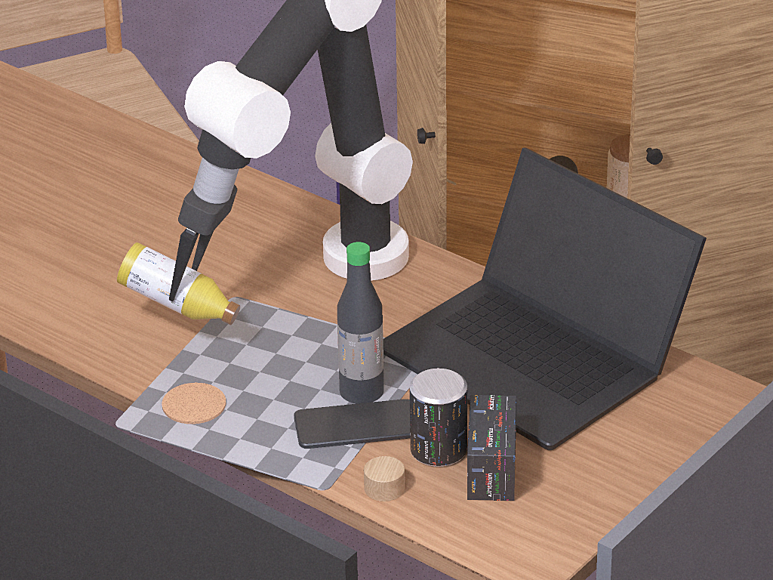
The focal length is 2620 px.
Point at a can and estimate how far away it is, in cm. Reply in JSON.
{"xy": [438, 417], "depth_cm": 334.4}
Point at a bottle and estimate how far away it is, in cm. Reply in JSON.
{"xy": [190, 293], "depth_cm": 352.6}
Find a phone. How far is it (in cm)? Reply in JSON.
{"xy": [352, 424], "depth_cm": 345.6}
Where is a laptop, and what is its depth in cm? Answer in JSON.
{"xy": [562, 303], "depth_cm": 362.8}
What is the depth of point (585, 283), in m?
3.600
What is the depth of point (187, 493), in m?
2.862
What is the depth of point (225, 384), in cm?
354.4
